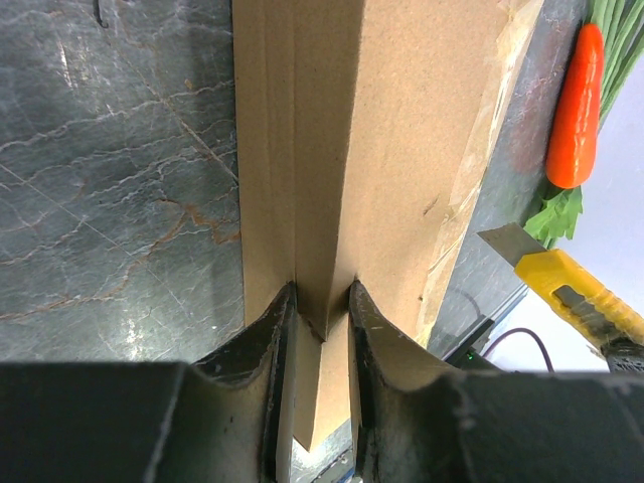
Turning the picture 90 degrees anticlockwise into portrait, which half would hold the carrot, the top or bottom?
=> top
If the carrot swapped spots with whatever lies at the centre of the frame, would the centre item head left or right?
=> right
